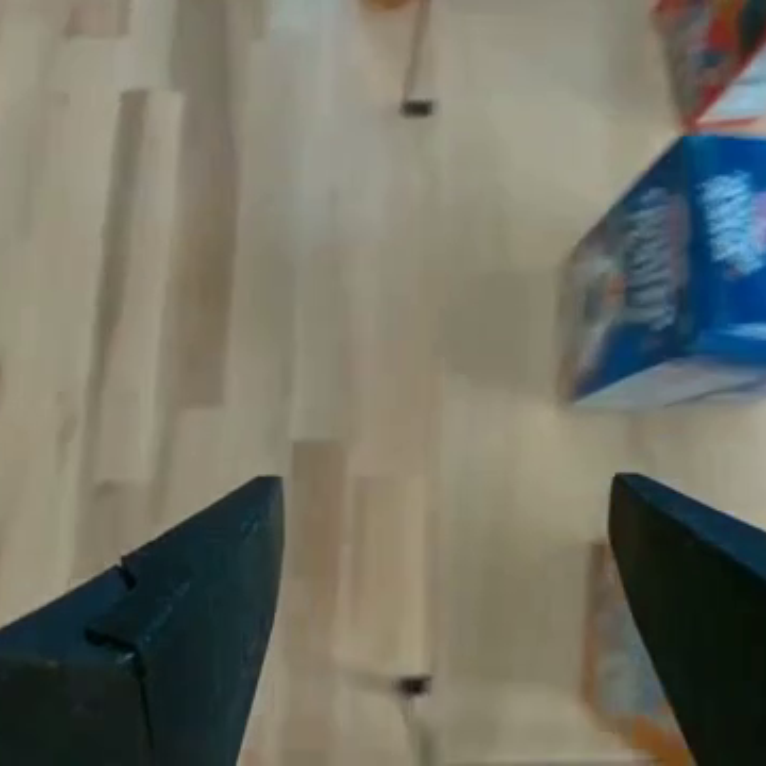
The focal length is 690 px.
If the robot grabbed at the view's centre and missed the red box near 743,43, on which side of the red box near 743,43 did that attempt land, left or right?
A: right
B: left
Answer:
B: left
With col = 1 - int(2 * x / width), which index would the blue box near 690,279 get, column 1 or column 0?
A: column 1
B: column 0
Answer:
B: column 0
